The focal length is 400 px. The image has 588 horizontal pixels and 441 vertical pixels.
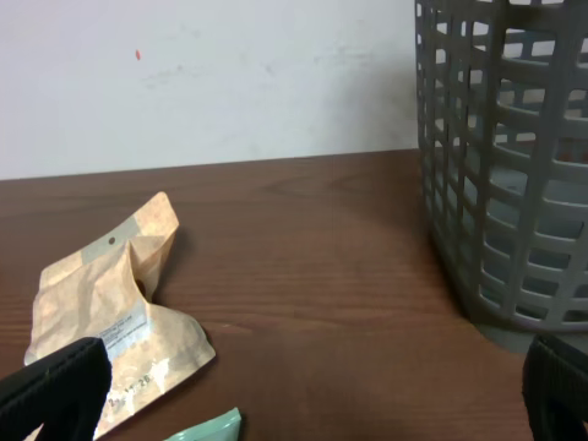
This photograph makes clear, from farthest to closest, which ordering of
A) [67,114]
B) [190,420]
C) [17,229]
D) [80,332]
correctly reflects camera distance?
[67,114] > [17,229] > [80,332] > [190,420]

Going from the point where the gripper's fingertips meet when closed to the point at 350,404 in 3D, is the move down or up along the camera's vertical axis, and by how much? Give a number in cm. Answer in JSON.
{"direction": "down", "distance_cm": 8.9}

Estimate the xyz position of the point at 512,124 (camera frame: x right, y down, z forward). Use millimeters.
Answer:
(112, -49, 201)

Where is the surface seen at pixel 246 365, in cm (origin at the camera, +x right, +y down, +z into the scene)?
(-3.5, 10.8, 29.6)

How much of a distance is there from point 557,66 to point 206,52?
46.2 centimetres

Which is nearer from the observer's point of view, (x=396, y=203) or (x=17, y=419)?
(x=17, y=419)

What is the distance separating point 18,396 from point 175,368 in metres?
0.210

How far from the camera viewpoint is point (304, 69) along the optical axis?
0.547 m

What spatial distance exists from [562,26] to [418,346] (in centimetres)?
22.3

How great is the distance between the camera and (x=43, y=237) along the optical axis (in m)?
0.476

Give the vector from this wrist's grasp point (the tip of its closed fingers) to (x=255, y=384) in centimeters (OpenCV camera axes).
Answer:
(-2.7, 8.3, 18.7)

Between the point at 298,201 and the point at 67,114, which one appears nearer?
the point at 298,201

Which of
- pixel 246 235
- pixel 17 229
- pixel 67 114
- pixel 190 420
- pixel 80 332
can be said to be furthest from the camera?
pixel 67 114

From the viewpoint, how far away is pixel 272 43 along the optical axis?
1.738 feet

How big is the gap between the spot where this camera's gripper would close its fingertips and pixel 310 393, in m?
0.197

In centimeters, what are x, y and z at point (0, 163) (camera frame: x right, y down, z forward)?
(-46.3, -9.0, 62.4)

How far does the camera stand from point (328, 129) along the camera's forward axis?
594 millimetres

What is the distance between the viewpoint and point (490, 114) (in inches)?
8.32

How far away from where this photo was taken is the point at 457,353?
0.291 m

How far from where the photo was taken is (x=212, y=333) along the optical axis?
12.81 inches

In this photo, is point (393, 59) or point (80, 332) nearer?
point (80, 332)

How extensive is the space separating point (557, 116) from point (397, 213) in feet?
0.924

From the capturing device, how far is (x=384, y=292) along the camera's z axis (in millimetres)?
352

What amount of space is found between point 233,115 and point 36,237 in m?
0.301

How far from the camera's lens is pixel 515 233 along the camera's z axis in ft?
0.751

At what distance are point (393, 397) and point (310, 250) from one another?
0.587 ft

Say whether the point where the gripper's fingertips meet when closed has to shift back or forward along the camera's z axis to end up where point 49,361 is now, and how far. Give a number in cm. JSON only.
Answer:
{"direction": "back", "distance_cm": 1.8}
